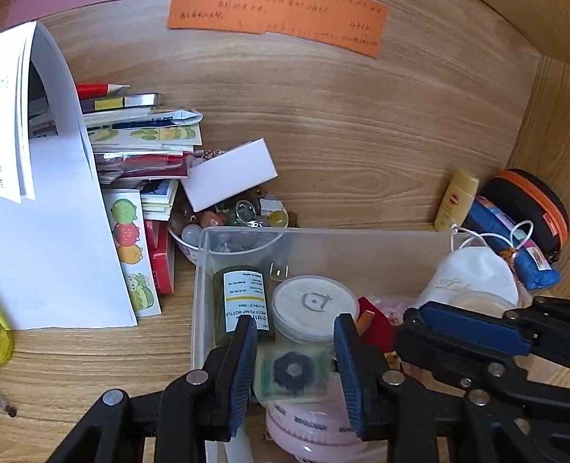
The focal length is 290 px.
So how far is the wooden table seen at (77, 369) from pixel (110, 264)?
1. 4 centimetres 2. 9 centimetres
2
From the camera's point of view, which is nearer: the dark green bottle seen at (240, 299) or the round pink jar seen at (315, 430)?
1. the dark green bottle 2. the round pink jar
2
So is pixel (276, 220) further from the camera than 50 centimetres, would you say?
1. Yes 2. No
2
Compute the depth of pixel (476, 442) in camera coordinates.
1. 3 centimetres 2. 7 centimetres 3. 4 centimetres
3
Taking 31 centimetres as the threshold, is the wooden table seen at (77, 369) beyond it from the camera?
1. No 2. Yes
1
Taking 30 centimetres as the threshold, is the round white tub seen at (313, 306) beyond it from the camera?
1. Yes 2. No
2
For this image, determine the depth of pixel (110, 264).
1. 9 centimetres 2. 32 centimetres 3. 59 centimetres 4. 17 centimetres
4
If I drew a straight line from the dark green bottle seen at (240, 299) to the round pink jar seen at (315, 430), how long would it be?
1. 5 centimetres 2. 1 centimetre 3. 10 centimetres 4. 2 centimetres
3
